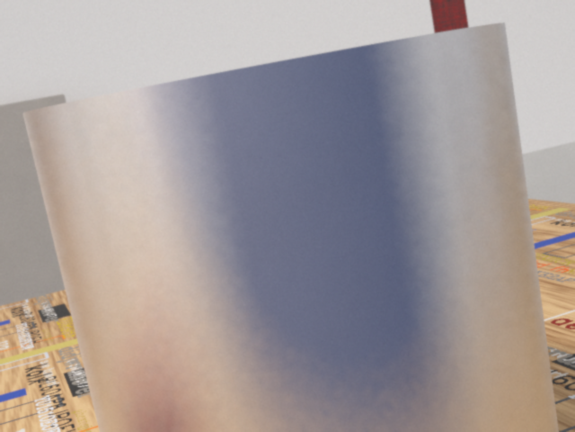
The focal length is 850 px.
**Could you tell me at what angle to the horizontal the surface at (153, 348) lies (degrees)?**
89

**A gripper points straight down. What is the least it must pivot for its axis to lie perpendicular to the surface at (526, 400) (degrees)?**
90

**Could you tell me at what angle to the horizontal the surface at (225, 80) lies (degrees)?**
90

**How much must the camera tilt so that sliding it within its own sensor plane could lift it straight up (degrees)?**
9

